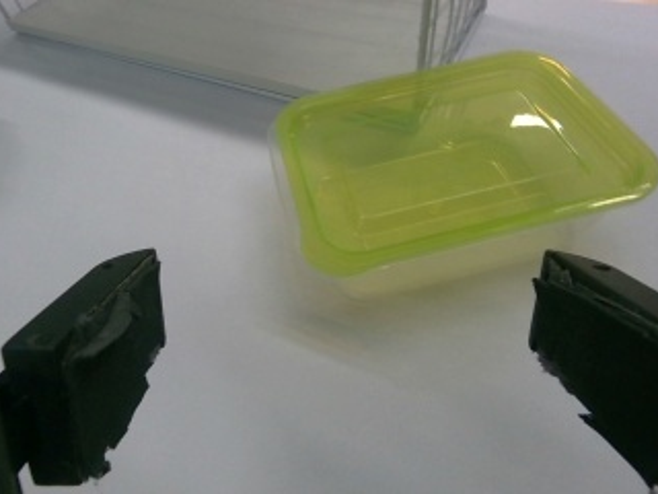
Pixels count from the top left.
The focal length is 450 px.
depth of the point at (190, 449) 184 mm.
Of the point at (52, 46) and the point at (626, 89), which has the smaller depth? The point at (626, 89).
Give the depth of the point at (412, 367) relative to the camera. 199 mm.
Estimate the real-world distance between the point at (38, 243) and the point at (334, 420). 200 mm.
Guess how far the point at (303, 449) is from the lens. 182 mm.
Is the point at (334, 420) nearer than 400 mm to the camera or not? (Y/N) Y.
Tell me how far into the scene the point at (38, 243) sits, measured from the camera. 254 mm.
